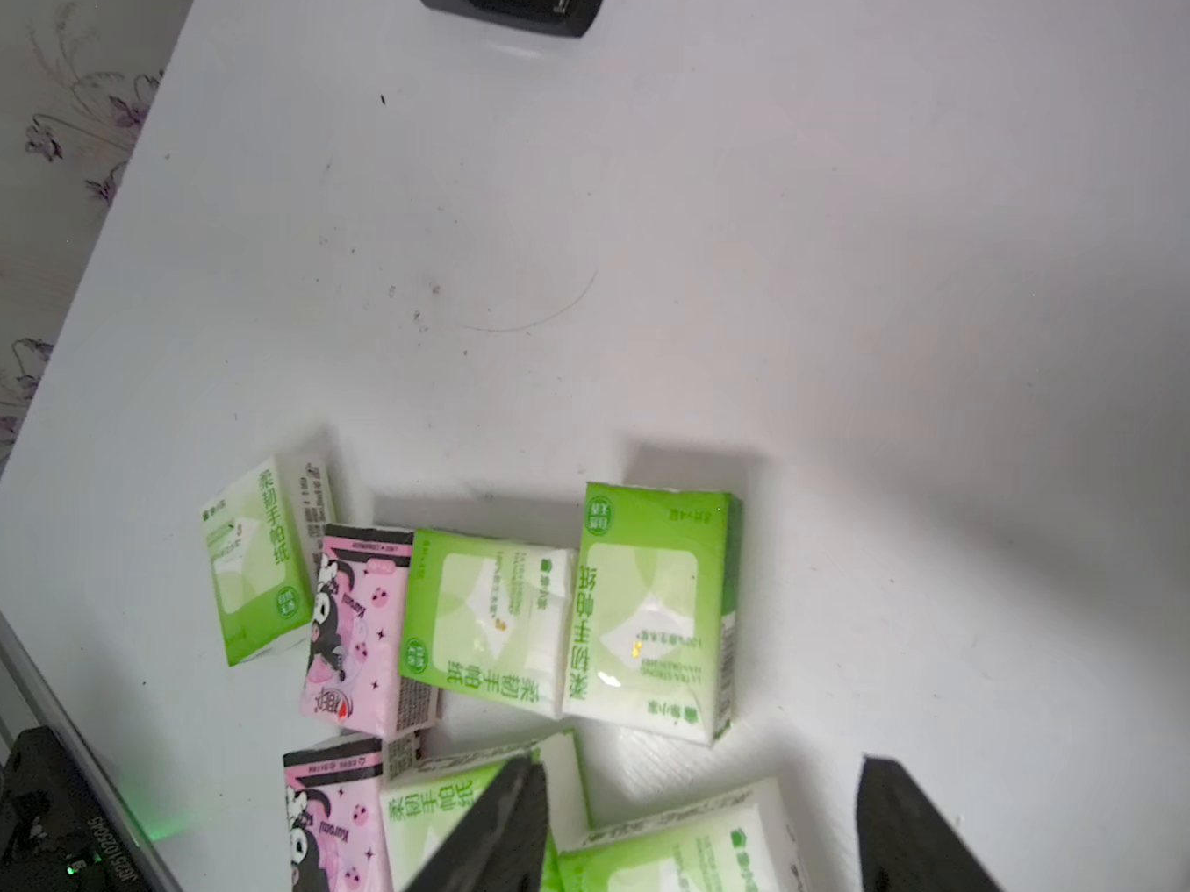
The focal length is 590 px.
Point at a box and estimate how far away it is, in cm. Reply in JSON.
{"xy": [652, 636], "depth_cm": 18.3}
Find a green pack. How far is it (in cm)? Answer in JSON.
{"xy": [488, 588], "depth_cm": 20.8}
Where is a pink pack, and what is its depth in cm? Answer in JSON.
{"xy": [360, 694], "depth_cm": 22.5}
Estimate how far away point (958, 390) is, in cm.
18.6
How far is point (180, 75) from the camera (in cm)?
36.8
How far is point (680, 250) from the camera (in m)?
0.226
